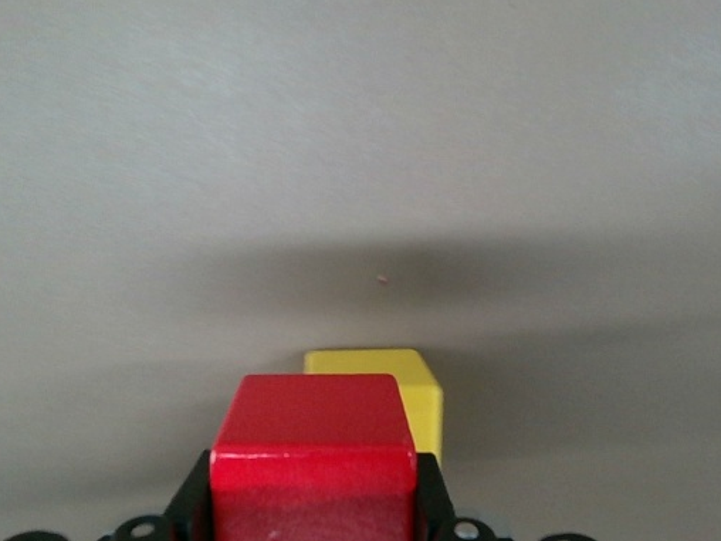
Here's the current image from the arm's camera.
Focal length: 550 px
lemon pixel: Not in frame.
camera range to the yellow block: 21 cm.
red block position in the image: 314,494
